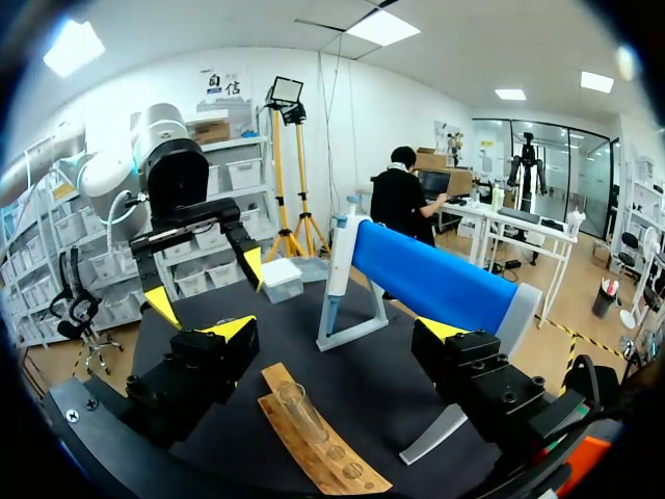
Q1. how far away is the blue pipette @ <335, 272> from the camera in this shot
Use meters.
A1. 0.302m

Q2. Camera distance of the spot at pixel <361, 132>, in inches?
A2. 106.2in

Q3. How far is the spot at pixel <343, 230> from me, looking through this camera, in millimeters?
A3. 286mm

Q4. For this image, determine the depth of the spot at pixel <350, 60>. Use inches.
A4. 89.4in

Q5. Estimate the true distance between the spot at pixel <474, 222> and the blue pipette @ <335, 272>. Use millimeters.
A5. 3414mm

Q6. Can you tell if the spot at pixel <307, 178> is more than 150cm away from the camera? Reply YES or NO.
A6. YES

